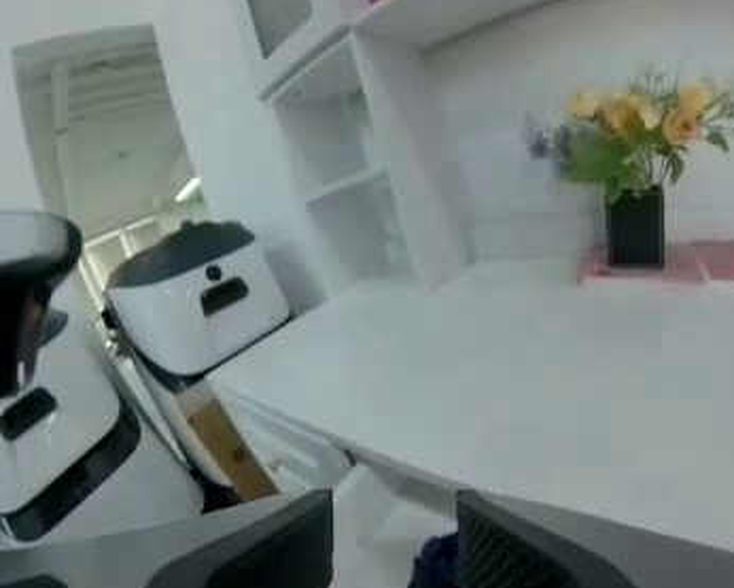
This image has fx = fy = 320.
Which object has the greater depth, the spot at [416, 109] or the spot at [612, 300]?
spot at [416, 109]
Which object has the greater depth, the spot at [126, 493] or the spot at [491, 480]?
spot at [126, 493]
Which object has the greater depth, the spot at [315, 75] or the spot at [622, 353]?
spot at [315, 75]
Let me know the depth of the spot at [187, 79]. [centimeters]
130.1
What distance separates the spot at [612, 300] from the spot at [126, 493], in centimeters?
128.7
